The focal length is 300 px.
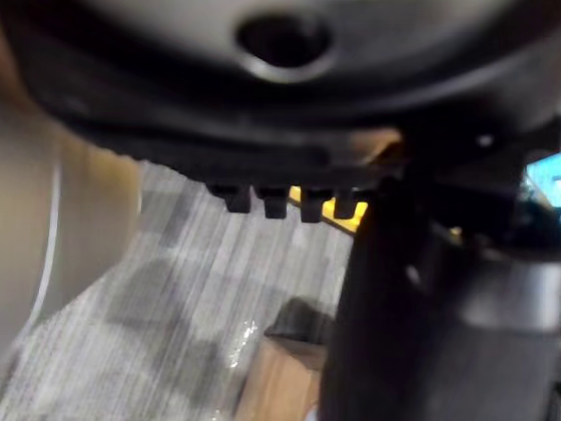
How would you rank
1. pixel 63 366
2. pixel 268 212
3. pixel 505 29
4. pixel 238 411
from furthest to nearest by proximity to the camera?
pixel 238 411 > pixel 63 366 > pixel 268 212 > pixel 505 29

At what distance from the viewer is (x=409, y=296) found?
0.047m

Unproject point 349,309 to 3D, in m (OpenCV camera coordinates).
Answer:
(0.014, 0.020, 0.060)

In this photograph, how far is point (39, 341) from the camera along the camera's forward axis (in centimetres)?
54.8

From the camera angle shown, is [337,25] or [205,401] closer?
[337,25]

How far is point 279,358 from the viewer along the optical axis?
0.638m

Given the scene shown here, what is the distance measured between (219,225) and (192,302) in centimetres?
18.3

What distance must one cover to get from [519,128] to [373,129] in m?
0.027

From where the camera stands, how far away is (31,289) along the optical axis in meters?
0.139

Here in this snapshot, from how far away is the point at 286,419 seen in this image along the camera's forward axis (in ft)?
1.826

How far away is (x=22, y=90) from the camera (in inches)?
4.11

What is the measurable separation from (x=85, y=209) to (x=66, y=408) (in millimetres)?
643

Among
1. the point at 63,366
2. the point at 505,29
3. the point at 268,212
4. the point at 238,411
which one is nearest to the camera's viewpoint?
the point at 505,29

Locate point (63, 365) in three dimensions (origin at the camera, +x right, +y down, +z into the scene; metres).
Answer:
(-0.403, 0.289, 0.565)

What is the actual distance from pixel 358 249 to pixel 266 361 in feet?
2.310

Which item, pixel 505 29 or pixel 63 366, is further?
pixel 63 366

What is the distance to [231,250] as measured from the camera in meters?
0.710

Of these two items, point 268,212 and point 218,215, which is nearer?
point 268,212

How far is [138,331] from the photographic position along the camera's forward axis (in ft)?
2.051

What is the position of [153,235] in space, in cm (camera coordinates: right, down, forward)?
(-25.7, 5.2, 62.5)

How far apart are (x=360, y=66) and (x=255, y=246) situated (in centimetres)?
70.4

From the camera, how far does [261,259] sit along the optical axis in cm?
75.0

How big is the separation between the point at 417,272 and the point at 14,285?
0.519 ft
